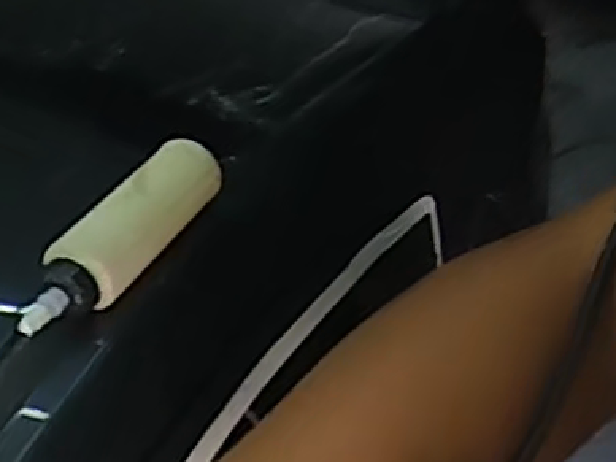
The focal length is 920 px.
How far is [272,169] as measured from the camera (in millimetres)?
865

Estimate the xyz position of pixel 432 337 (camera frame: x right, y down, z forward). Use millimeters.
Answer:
(51, 43, 373)

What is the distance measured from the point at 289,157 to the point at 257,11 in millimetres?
725

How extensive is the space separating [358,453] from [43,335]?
0.310 m

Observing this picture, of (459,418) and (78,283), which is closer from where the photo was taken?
(459,418)

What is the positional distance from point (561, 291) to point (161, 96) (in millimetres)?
581

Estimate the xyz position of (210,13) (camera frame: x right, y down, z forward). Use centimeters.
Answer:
(-16.8, -37.7, 160.9)

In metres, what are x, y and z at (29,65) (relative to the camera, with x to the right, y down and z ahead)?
(-0.262, -0.156, 0.894)

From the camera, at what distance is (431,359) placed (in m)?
0.369

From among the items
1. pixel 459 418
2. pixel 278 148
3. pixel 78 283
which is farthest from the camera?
pixel 278 148

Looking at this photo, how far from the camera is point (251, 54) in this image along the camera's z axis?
5.450ft

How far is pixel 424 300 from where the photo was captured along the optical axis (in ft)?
1.253

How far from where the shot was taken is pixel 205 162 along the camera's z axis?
2.342ft

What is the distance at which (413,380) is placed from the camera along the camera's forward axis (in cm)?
36.3

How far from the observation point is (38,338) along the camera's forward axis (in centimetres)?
59.4

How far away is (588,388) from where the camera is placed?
36.3cm

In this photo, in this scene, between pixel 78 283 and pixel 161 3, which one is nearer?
pixel 78 283

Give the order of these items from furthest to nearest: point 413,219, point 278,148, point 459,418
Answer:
point 413,219
point 278,148
point 459,418

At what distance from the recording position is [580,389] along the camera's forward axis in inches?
14.29

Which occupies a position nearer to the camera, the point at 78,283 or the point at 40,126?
the point at 78,283

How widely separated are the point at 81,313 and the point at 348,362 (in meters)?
0.289

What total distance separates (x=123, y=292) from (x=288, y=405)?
0.947ft

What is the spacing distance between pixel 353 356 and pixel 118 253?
296 mm
